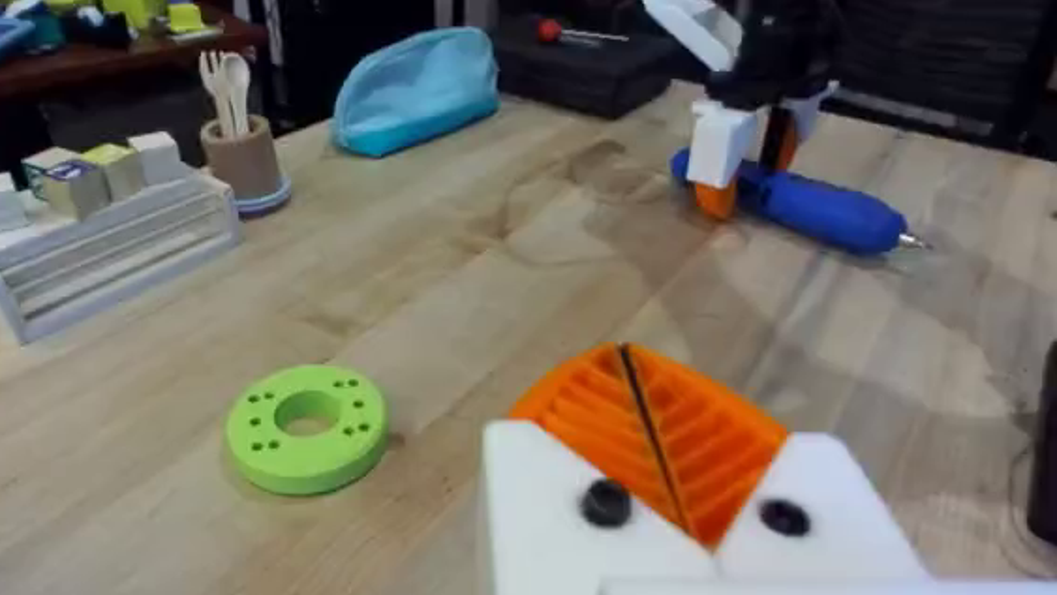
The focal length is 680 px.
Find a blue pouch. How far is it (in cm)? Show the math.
Position in the image: (421, 89)
Opposite edges: (395, 44), (429, 137)
Apparent size = √((429 - 395)² + (137 - 44)²) = 99 px
Actual size ≈ 9.8 cm
Distance = focal length · actual size / apparent size = 680 · 9.8 / 99 = 67.3 cm
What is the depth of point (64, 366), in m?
0.44
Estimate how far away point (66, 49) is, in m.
1.34
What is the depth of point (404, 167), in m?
0.69
